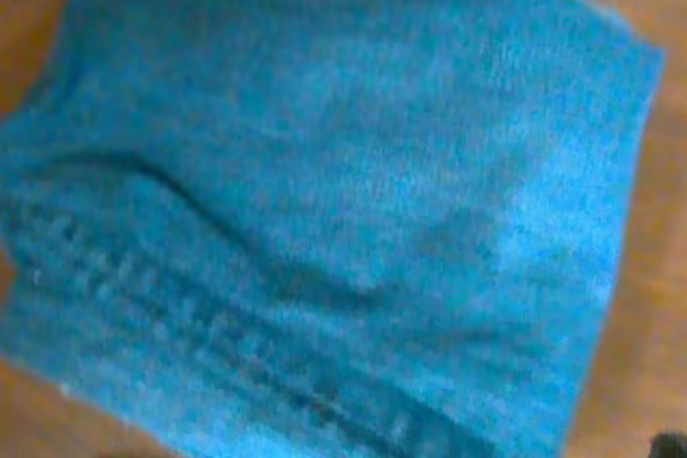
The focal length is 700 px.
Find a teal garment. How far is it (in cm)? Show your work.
Position in the image: (303, 169)
Edges: (57, 41), (599, 328)
Size in pixels = sqrt((599 - 57)^2 + (328 - 41)^2) = 613 px
Physical size: about 25.1 cm
Depth = focal length * physical size / size in pixels = 700 * 25.1 / 613 = 28.7 cm
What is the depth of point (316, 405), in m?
0.267
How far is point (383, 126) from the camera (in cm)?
26.9
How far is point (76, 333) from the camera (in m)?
0.299
